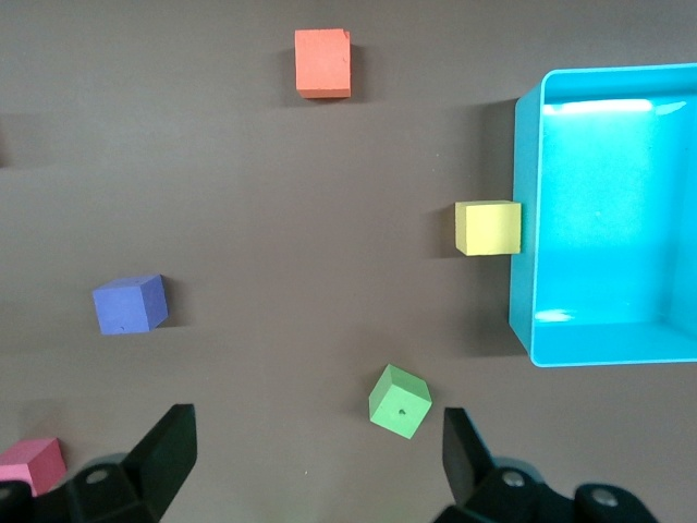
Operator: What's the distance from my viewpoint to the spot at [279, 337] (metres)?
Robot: about 0.592 m
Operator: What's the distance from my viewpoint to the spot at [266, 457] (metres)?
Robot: about 0.635 m
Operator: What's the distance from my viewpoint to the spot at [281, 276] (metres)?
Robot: about 0.573 m
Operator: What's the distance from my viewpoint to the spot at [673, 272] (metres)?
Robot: about 0.560 m
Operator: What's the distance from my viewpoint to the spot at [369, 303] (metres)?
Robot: about 0.580 m
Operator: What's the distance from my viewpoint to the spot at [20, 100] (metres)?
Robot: about 0.529 m
